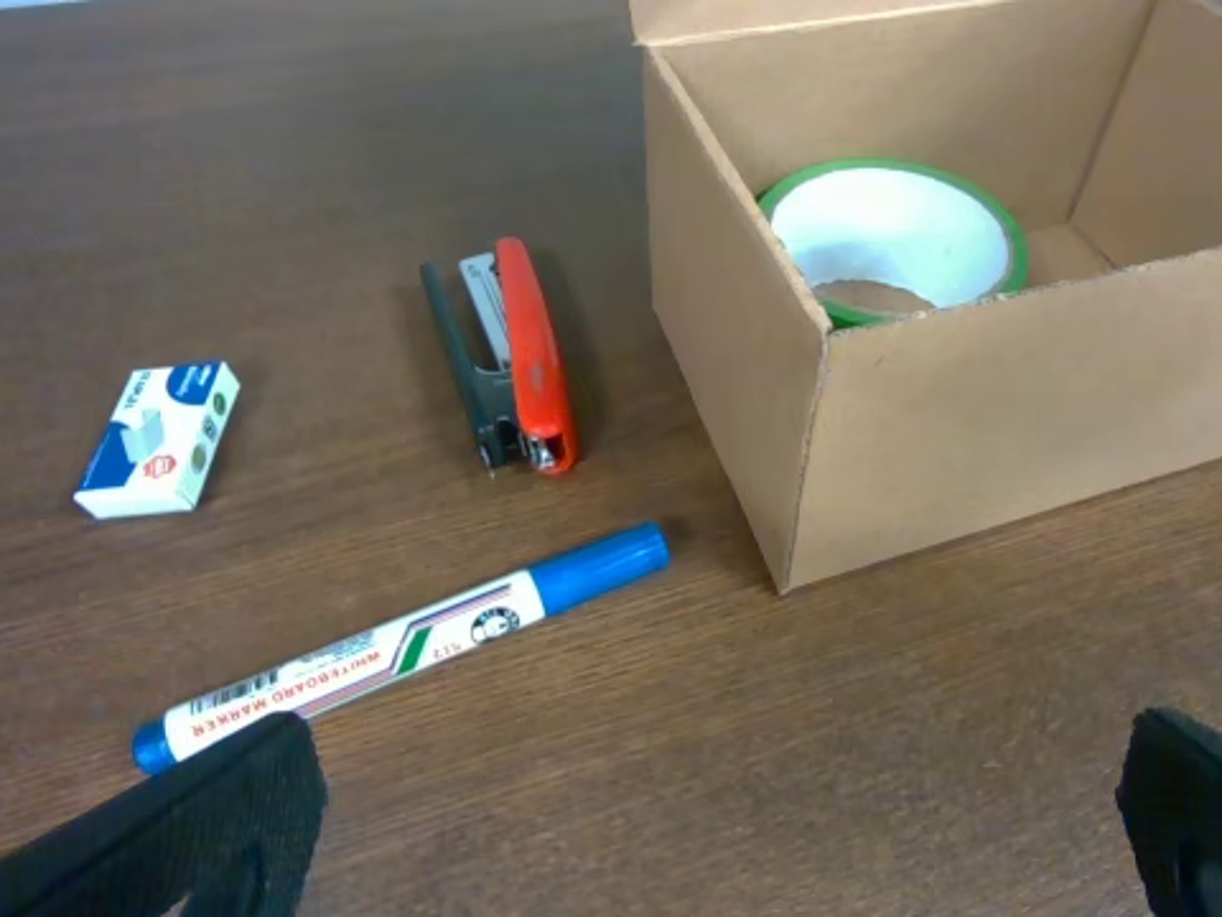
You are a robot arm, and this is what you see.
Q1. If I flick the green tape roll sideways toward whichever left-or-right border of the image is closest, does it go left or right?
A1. right

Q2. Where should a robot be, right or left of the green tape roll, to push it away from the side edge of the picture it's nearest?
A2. right

